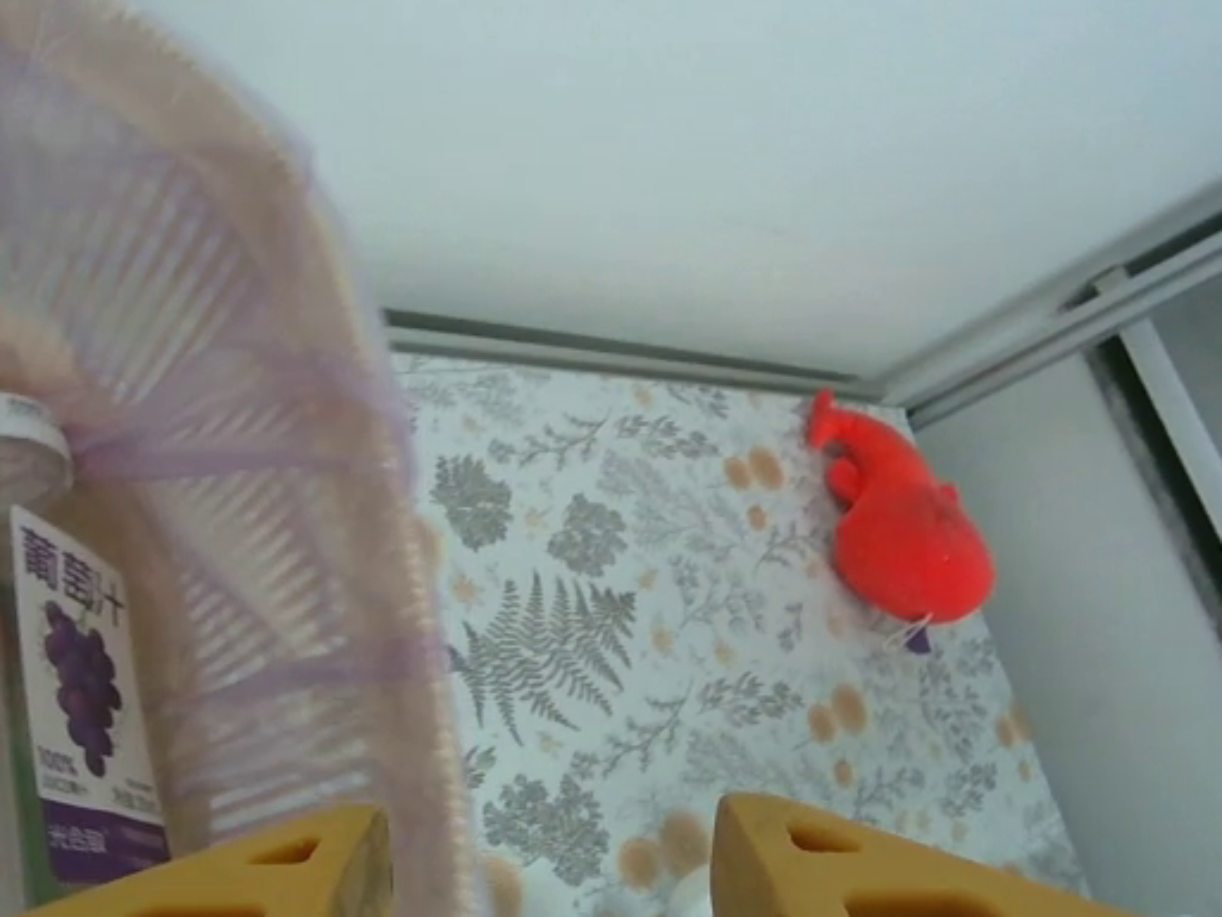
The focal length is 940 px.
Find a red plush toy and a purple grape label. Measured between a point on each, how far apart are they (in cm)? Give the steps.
Red plush toy: at (911, 553), depth ≈ 72.5 cm
Purple grape label: at (96, 782), depth ≈ 21.5 cm
Gap in the image plane ≈ 39.4 cm
Depth gap = 72.5 − 21.5 = 51.0 cm
Straight-line distance = √(gap in the image plane² + depth gap²) = √(39.4² + 51.0²) = 64.4 cm
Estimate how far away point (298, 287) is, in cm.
18.5
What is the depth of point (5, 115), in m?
0.189
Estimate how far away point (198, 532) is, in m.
0.228
